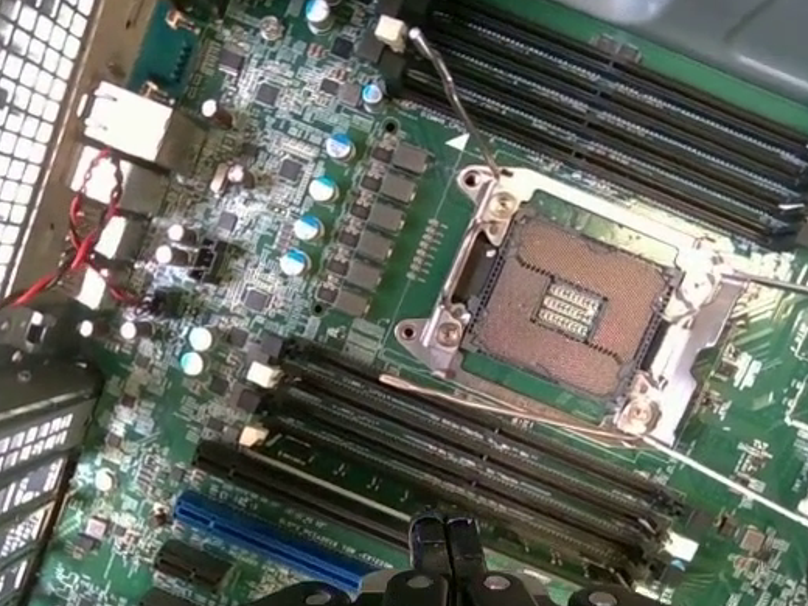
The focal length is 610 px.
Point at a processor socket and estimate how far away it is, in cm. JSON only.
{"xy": [571, 308], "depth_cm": 20.7}
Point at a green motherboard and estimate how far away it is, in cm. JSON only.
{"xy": [780, 398], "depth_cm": 20.7}
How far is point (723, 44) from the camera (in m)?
0.19
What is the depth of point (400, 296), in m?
0.21
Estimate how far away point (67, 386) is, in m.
0.20
